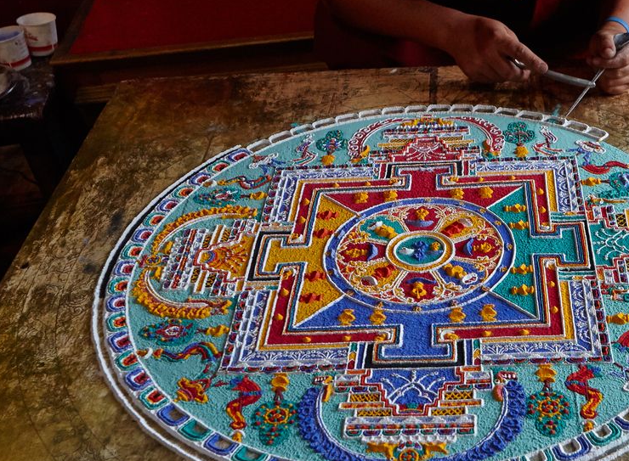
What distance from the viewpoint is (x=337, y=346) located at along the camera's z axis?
3.99 feet

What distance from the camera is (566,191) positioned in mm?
1467

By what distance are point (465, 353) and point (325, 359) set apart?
0.61ft

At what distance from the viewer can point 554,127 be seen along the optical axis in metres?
1.64

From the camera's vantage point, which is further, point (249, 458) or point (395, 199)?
point (395, 199)

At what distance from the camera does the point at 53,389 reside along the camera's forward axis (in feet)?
3.95

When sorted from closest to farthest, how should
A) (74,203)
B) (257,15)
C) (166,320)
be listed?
1. (166,320)
2. (74,203)
3. (257,15)

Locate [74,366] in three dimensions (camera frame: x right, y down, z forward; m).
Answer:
(-0.33, 0.19, 1.23)

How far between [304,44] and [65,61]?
0.68m

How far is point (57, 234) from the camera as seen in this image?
1497mm

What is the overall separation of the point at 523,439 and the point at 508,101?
2.81 feet

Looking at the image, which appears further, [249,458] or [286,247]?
[286,247]

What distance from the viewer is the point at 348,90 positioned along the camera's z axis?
6.01 ft

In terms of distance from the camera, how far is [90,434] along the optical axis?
1.13 meters

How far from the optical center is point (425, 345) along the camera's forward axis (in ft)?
3.94

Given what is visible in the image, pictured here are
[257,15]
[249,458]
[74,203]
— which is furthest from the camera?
[257,15]

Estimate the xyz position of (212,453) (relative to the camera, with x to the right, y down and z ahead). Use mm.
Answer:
(-122, 268, 1079)

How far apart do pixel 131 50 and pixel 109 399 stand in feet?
4.88

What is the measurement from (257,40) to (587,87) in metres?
1.09

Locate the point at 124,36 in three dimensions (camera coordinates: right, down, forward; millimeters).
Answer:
(-564, -578, 2573)

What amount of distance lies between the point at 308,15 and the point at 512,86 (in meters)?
1.05

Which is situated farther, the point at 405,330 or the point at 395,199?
the point at 395,199

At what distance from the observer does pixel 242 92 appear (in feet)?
6.12
